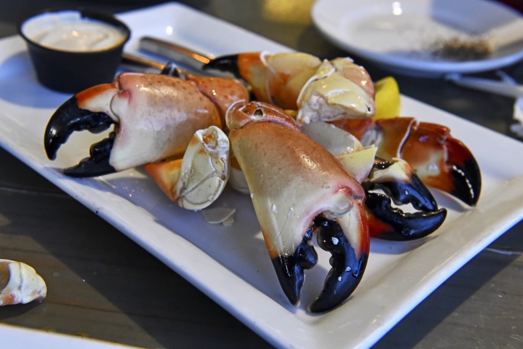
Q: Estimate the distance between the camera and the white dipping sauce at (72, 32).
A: Around 51.8 cm.
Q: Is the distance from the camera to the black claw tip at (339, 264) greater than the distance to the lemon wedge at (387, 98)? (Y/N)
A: N.
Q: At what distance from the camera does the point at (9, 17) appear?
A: Around 66.8 cm.
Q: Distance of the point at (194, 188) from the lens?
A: Around 38.2 cm.
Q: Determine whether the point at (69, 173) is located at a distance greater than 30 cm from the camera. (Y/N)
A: Y.
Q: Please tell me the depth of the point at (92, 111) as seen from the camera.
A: Around 38.4 cm.
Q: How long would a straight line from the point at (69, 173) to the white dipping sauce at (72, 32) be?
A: Around 15.7 cm.
